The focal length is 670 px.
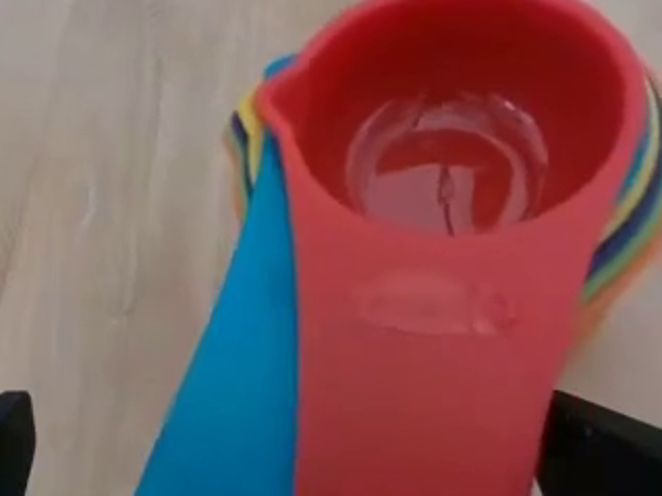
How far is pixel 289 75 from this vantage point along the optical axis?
0.129 m

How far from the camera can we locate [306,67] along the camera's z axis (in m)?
0.129

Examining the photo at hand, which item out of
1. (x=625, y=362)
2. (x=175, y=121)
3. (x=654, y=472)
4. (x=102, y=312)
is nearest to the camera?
(x=654, y=472)

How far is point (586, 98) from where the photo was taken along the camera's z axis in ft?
0.419

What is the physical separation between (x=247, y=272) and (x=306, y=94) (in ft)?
0.132

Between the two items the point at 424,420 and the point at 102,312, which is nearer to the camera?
the point at 424,420

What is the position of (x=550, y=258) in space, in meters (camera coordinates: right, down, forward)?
(0.030, 0.002, 0.102)

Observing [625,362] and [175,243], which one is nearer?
[625,362]

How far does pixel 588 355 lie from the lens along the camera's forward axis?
0.166 m

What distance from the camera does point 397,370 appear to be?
0.095 metres

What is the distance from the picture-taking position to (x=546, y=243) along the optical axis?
0.104 metres

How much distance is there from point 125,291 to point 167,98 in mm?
76

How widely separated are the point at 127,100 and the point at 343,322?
16.7 centimetres

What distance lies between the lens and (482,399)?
9.3cm

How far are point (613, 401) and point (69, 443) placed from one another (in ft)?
0.435

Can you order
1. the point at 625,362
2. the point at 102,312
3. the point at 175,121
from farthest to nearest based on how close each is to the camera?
1. the point at 175,121
2. the point at 102,312
3. the point at 625,362

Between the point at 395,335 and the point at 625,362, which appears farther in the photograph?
the point at 625,362

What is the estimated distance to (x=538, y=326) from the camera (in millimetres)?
97

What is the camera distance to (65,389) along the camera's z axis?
0.583 feet

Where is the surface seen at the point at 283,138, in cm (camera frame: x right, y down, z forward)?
(-0.9, -1.9, 12.0)

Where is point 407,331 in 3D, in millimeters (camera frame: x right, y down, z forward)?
(10, 12, 97)

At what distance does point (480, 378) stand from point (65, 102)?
199 mm

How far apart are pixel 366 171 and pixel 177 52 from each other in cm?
13.7
